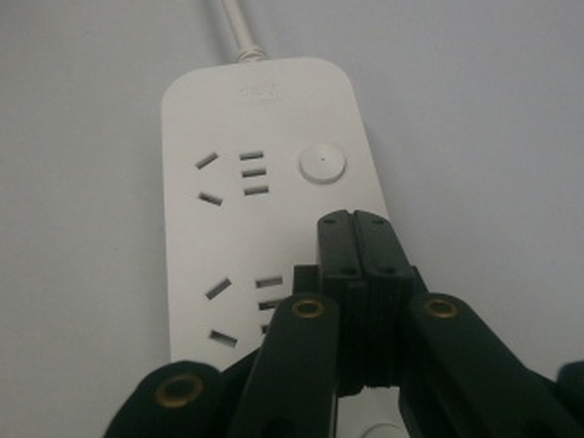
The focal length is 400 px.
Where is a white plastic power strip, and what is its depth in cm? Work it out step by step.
Location: (269, 166)
Edges: (167, 217), (384, 209)
Apparent size = √((384 − 167)² + (217 − 209)²) = 217 px
True size ≈ 6.6 cm
Depth = focal length × true size / apparent size = 400 × 6.6 / 217 = 12.2 cm
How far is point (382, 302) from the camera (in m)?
0.07
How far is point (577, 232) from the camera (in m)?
0.16
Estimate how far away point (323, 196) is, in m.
0.12
